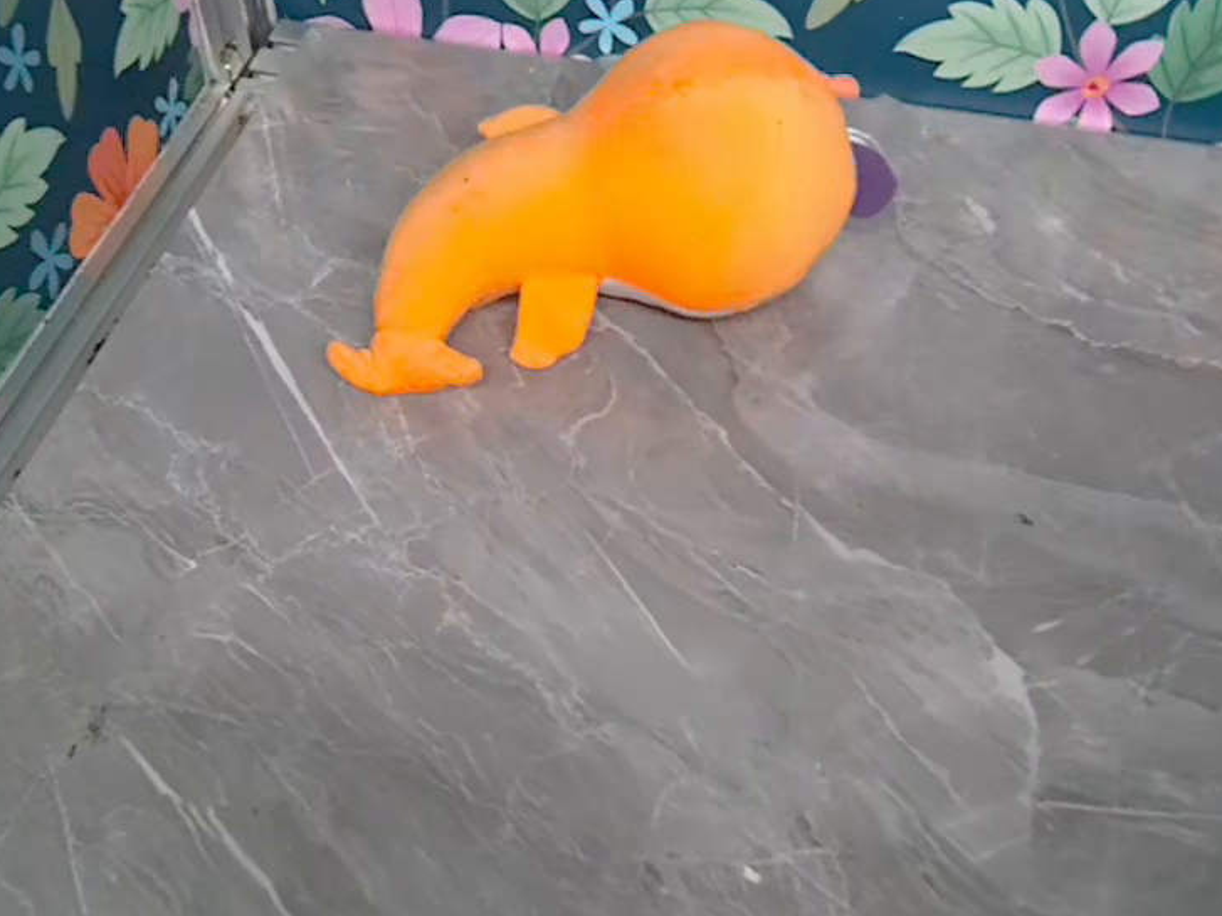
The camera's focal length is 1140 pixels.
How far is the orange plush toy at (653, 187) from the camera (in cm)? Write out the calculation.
Real size: about 19.1 cm
Endpoints: (381, 280), (844, 123)
Apparent size = sqrt((844 - 381)^2 + (280 - 123)^2) = 489 px
Depth = focal length * real size / apparent size = 1140 * 19.1 / 489 = 44.5 cm
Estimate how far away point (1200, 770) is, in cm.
35.4
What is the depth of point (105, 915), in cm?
33.5
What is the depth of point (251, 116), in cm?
59.0
